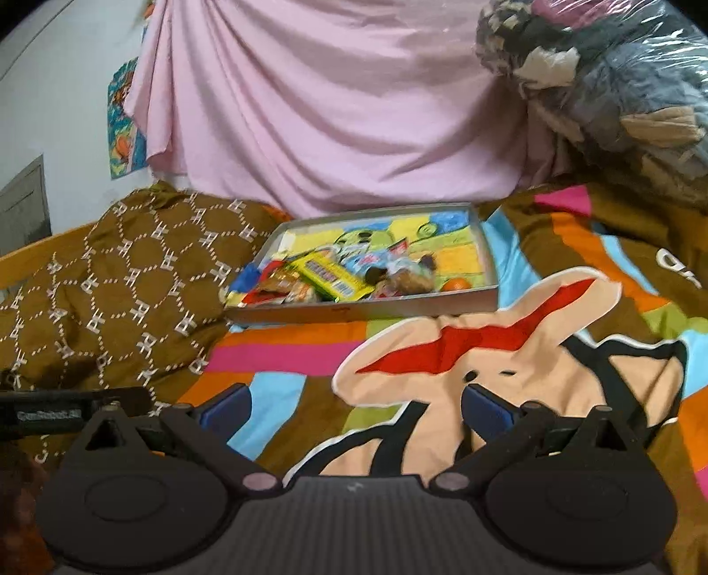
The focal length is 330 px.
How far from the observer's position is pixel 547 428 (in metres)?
0.074

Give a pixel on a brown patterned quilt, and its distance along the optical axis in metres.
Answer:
[124,283], 0.424 metres

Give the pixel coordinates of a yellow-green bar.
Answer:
[330, 274]

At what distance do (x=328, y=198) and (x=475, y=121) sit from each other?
0.345 m

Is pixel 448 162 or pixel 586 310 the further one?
pixel 448 162

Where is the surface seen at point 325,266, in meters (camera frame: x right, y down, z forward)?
(-0.041, -0.053, 0.427)

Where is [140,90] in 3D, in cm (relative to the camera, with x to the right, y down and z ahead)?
(-52.1, -52.0, 52.7)

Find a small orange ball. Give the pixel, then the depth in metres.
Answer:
[458,284], 0.358 metres

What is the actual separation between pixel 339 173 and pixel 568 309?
1.597 feet

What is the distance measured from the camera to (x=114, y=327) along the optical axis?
375mm

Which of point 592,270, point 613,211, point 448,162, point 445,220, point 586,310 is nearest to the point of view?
point 586,310

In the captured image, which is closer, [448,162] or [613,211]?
[613,211]

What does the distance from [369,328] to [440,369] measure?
9.7 centimetres

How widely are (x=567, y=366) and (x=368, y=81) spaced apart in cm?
63.2

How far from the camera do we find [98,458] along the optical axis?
0.049m

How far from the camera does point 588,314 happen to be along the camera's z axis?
10.00 inches

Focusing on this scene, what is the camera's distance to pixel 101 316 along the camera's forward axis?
1.218ft

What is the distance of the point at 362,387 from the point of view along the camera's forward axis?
1.090ft

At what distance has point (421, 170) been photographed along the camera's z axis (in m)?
0.601

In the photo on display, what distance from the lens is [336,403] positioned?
31.7 cm

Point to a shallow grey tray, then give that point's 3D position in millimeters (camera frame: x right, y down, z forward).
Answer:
(363, 308), at (7, 1, 378)
